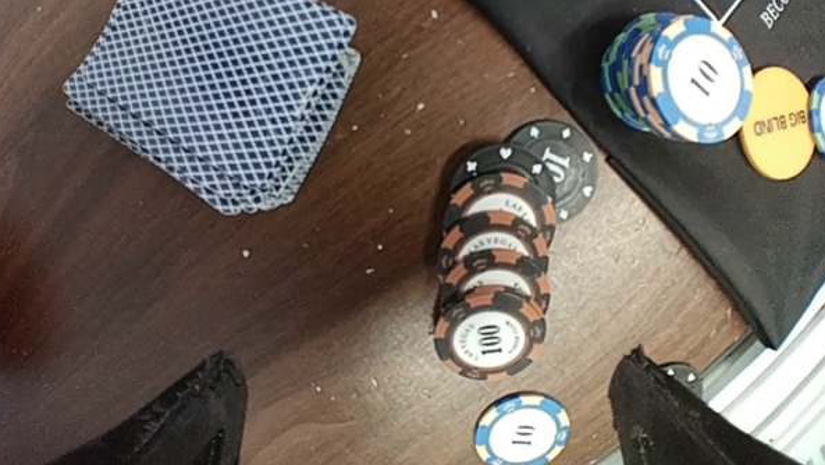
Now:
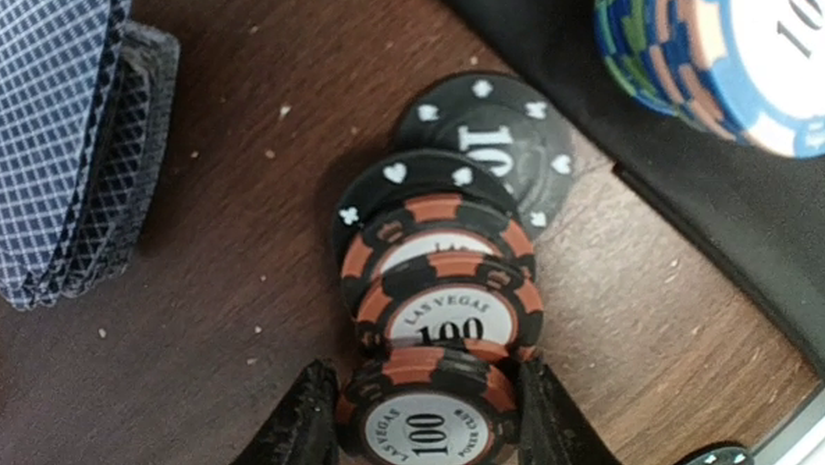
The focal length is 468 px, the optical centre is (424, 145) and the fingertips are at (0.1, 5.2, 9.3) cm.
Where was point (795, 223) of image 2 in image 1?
[716, 198]
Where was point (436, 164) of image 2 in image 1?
[526, 157]
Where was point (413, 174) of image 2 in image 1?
[513, 157]
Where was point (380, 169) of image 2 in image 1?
[498, 147]
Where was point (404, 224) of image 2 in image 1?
[495, 183]
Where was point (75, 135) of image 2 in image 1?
[298, 101]
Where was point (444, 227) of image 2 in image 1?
[514, 192]
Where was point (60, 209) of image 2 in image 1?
[277, 147]
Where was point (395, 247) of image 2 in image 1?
[486, 195]
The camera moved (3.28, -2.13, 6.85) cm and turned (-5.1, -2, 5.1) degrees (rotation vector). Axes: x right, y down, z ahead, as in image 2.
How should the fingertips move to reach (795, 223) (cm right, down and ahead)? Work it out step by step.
Same point in image 1: (716, 198)
Lens distortion: too large to triangulate
Depth by eye ≈ 8.8 cm
Right of the camera ≈ 8.9 cm
Down from the camera ≈ 1.9 cm
Offset = (right, down, depth) − fingertips = (8.9, 1.9, 8.8) − (0.1, 5.2, 9.3) = (8.8, -3.3, -0.5) cm
Would the fingertips close on that exact spot? no
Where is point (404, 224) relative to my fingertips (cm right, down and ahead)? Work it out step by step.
Same point in image 1: (495, 183)
Lens distortion: small
Without the rotation = (495, 183) rotated by (5.1, 2, -5.1) degrees = (513, 134)
Parallax in x = 513 − 404 = 109 px
Pixels from centre = 513 − 424 = 89 px
Depth = (focal length × move right − pixels from centre × move ahead) / parallax = (468 × 3.28 − 89 × 6.85) / 109 = (1535.04 − 609.65) / 109 = 925.39 / 109 = 8.5 cm
Right of the camera = (x − centre x) × depth / focal length = (404 − 424) × 8.5 / 468 = -0.4 cm
Down from the camera = (y − centre y) × depth / focal length = (224 − 145) × 8.5 / 468 = 1.4 cm
Offset = (right, down, depth) − fingertips = (-0.4, 1.4, 8.5) − (0.1, 5.2, 9.3) = (-0.5, -3.8, -0.8) cm
Would the fingertips close on that exact spot? no
